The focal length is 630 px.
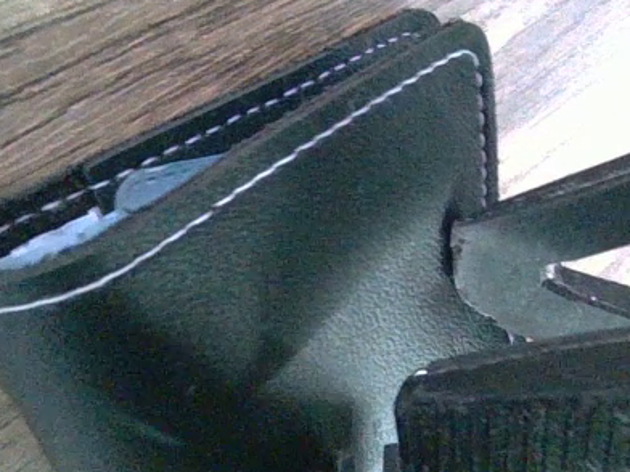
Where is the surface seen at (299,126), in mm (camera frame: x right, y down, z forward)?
(-2, -13, 75)

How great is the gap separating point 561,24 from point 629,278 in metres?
0.087

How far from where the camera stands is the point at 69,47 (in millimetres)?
71

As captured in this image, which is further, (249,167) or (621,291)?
(621,291)

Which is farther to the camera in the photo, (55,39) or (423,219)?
(423,219)

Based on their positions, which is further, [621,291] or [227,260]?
[621,291]

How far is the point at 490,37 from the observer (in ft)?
0.363

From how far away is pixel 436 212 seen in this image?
0.301 feet

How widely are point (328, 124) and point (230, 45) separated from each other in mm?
17

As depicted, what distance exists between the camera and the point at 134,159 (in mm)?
76

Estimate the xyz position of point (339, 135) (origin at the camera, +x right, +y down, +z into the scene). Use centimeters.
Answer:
(0.3, -1.2, 7.7)

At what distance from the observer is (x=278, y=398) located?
3.17 inches

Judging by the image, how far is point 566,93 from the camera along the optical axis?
12.9cm

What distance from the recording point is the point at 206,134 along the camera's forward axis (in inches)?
3.16

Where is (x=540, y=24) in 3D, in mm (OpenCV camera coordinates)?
(43, -40, 118)

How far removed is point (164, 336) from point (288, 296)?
0.054ft

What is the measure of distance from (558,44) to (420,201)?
0.191ft

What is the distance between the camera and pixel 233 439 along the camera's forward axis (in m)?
0.077

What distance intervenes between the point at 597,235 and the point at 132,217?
0.061 metres

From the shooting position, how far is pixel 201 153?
0.260 ft
